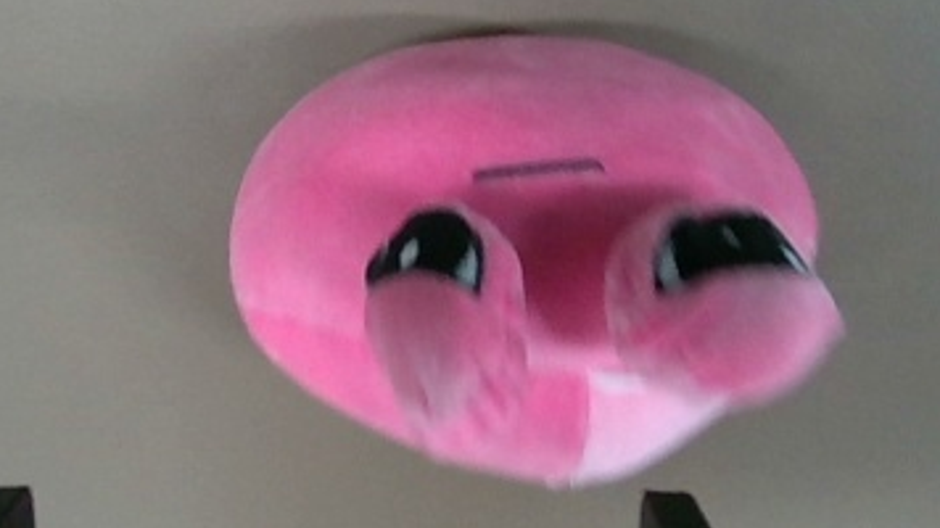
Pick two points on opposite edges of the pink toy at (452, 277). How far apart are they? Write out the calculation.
Actual span ≈ 18.2 cm
Edge pixels: (249, 326), (806, 193)
Span in pixels = sqrt((806 - 249)^2 + (326 - 193)^2) = 573 px
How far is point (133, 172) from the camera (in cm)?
40.7
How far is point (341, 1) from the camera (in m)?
0.39
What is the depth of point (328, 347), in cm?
31.0
